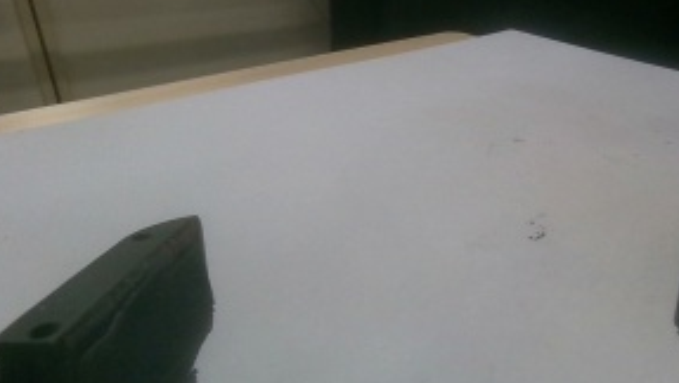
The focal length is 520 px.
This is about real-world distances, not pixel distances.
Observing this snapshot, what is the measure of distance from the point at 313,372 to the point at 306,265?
0.214 ft

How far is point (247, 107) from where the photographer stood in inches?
16.86

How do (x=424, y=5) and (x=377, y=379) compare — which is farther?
(x=424, y=5)

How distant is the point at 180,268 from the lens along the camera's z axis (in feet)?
0.273

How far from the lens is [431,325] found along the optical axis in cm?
21.7

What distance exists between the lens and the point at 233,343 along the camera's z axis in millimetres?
209

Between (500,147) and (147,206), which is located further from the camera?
(500,147)

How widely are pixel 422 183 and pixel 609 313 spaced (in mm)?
139

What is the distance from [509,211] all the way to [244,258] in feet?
0.502

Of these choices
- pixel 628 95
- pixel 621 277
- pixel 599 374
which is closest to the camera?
pixel 599 374

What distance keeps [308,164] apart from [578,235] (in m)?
0.173

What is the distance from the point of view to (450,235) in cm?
27.5

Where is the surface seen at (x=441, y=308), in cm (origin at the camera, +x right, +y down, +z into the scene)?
(4.6, 5.2, 22.5)

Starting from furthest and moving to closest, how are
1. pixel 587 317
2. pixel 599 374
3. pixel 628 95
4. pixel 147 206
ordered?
pixel 628 95 → pixel 147 206 → pixel 587 317 → pixel 599 374

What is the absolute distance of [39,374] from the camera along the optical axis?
59 millimetres

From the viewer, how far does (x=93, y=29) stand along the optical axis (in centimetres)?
142.8

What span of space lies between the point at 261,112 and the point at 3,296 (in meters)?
0.230

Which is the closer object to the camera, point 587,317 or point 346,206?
point 587,317

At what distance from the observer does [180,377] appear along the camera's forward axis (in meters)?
0.081

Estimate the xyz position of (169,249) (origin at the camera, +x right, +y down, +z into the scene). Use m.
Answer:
(-0.026, 0.009, 0.081)

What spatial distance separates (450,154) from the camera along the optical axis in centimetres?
36.1

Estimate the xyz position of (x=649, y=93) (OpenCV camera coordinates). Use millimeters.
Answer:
(313, -100, 490)

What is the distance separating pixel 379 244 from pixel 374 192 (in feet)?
0.177
